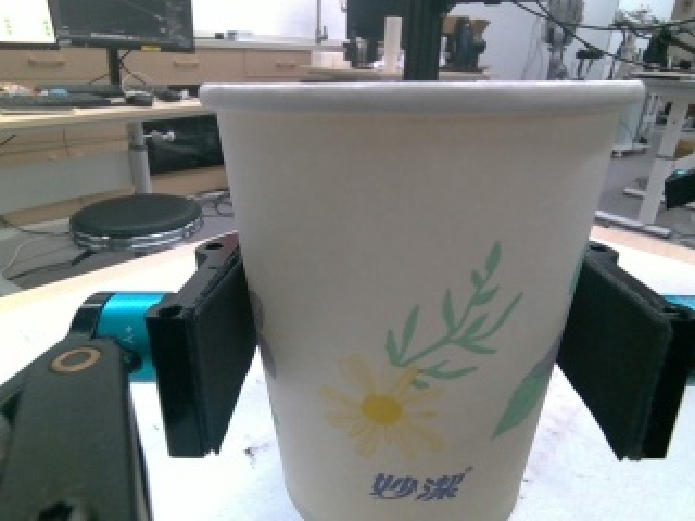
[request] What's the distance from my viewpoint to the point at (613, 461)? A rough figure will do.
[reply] I'd say 25 cm.
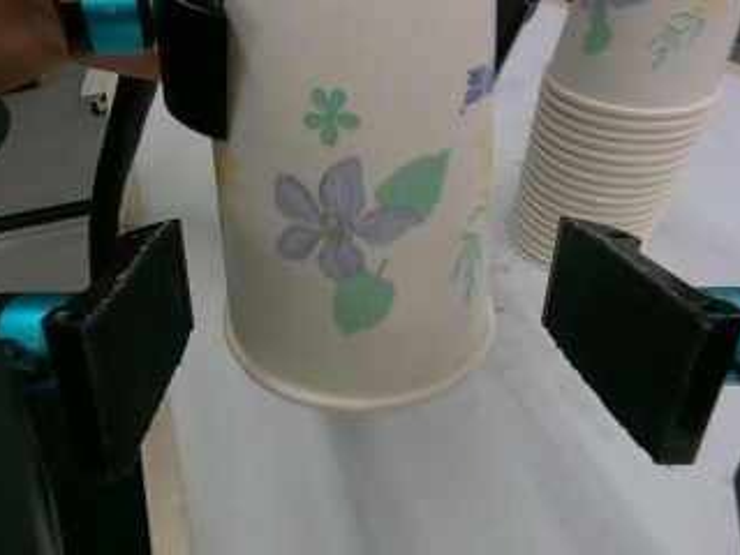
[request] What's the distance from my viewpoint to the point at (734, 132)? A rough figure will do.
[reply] I'd say 39 cm.
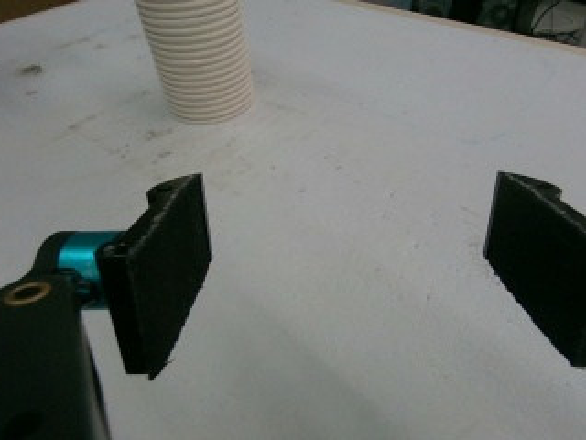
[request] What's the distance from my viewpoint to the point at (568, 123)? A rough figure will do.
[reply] I'd say 28 cm.
